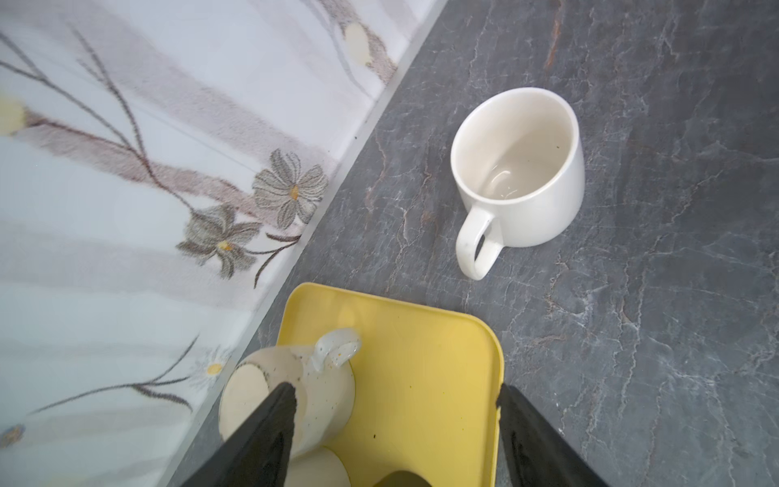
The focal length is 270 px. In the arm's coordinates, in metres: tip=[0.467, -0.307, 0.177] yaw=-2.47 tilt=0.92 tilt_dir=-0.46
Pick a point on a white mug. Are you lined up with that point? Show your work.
White mug: pixel (504, 201)
Going straight down, the gripper lands at: (490, 364)
Gap right in the image ≈ 0.036 m
Gap up in the image ≈ 0.095 m
Image right, in the arm's axes = (cos(yaw), sin(yaw)) = (cos(-2.47), sin(-2.47)) = (-0.783, -0.622)
Image up, in the arm's axes = (-sin(yaw), cos(yaw)) = (0.622, -0.783)
Move = gap right × image right + gap up × image up = 0.036 × (-0.783, -0.622) + 0.095 × (0.622, -0.783) = (0.031, -0.097) m
Target = tip + move = (0.467, -0.307) + (0.031, -0.097) = (0.498, -0.404) m
Distance to move = √(0.031² + (-0.097)²) = 0.102 m
Lined up (within 0.02 m)? 0.102 ≥ 0.02, so no
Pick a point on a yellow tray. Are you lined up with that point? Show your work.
Yellow tray: pixel (428, 359)
Going straight down, the gripper lands at: (490, 364)
Gap right in the image ≈ -0.057 m
Gap up in the image ≈ 0.003 m
Image right, in the arm's axes = (cos(yaw), sin(yaw)) = (cos(-2.47), sin(-2.47)) = (-0.783, -0.622)
Image up, in the arm's axes = (-sin(yaw), cos(yaw)) = (0.622, -0.783)
Move = gap right × image right + gap up × image up = -0.057 × (-0.783, -0.622) + 0.003 × (0.622, -0.783) = (0.046, 0.033) m
Target = tip + move = (0.467, -0.307) + (0.046, 0.033) = (0.513, -0.274) m
Distance to move = √(0.046² + 0.033²) = 0.057 m
Lined up (within 0.02 m)? 0.057 ≥ 0.02, so no
